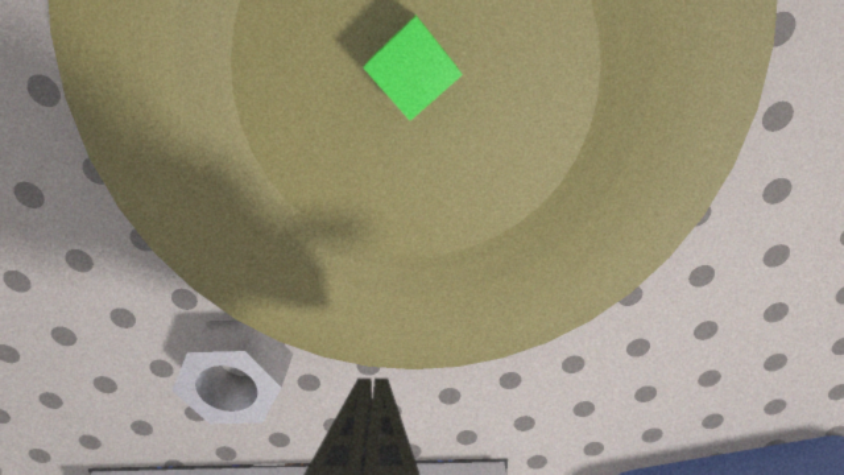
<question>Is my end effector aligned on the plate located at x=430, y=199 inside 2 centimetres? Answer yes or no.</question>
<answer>no</answer>
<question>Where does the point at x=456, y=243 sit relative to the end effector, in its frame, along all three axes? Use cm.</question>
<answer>2.9 centimetres right / 2.8 centimetres up / 5.1 centimetres forward</answer>
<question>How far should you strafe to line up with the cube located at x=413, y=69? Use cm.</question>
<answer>1.3 centimetres right</answer>
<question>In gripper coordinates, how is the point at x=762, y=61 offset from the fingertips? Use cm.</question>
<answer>11.6 centimetres right / 9.4 centimetres up / 3.3 centimetres forward</answer>
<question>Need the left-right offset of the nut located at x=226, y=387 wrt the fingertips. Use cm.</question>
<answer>6.9 centimetres left</answer>
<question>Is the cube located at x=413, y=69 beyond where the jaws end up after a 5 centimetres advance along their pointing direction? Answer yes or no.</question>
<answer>no</answer>
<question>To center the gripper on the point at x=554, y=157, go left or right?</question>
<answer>right</answer>
